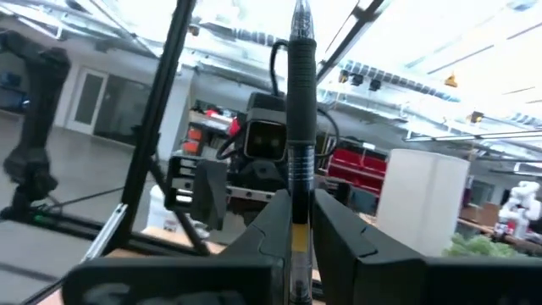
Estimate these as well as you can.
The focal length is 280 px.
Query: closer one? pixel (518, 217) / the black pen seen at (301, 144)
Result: black pen seen at (301, 144)
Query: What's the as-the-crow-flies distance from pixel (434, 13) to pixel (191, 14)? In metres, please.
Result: 3.104
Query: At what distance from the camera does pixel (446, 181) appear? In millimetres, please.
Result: 527
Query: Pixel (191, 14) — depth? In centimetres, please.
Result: 65.8
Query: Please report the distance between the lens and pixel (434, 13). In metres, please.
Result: 2.836
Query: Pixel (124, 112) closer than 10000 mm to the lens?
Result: Yes.
